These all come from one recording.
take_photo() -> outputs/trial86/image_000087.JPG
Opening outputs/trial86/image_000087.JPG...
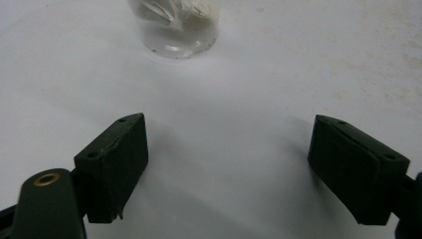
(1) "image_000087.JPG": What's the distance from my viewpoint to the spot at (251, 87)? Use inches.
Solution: Close to 4.8 inches.
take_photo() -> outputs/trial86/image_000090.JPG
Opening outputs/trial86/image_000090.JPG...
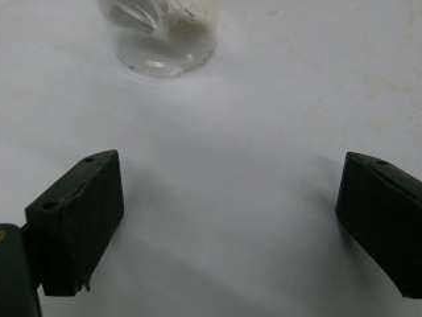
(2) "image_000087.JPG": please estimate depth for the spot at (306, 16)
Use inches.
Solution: About 6.0 inches from the camera.
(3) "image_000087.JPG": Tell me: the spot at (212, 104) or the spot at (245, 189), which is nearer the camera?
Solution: The spot at (245, 189) is the nearer one.
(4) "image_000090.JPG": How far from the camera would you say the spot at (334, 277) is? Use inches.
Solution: It's roughly 3.7 inches from the lens.
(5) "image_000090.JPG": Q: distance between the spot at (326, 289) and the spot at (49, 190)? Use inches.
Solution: Best guess: 3.4 inches.
